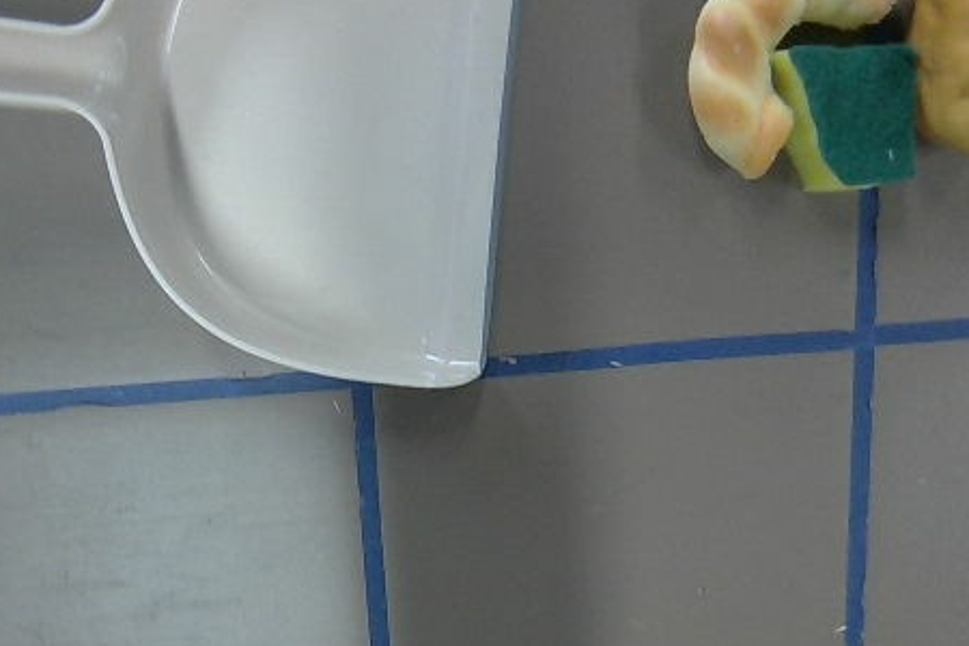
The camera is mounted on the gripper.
Planning a pinch grasp: is the green-and-yellow sponge block located at (853, 95) narrower than the 2 centimeters finger gap? Yes or no?
no
Let me know the depth of the green-and-yellow sponge block located at (853, 95). I need it in cm. Leave out the unit.
42.7
